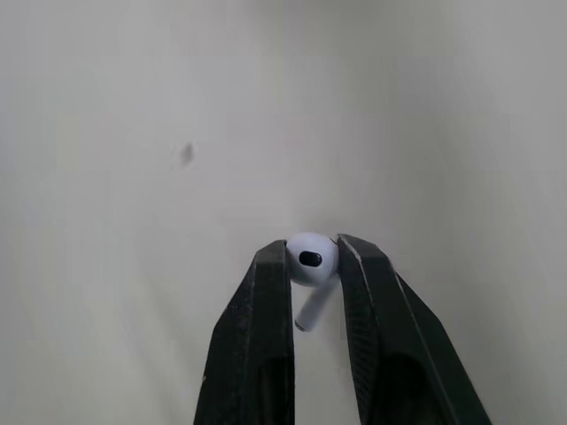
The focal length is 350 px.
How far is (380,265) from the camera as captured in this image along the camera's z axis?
7.7 cm

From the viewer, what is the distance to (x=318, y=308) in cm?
10.5

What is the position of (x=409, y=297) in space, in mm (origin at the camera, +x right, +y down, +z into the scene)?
(26, 17, 71)

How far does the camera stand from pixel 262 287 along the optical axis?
0.239ft

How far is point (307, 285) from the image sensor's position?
9.6cm

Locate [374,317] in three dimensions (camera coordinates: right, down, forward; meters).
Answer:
(0.017, 0.020, 0.065)

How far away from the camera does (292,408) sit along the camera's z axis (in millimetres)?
62

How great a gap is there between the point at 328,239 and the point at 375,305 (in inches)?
1.26

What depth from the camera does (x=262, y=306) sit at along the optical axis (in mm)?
69

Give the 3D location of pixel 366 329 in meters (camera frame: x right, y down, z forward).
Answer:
(0.016, 0.023, 0.068)

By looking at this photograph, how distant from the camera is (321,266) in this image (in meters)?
0.093

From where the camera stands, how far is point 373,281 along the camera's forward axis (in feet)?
0.237

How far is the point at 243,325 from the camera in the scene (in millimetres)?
66
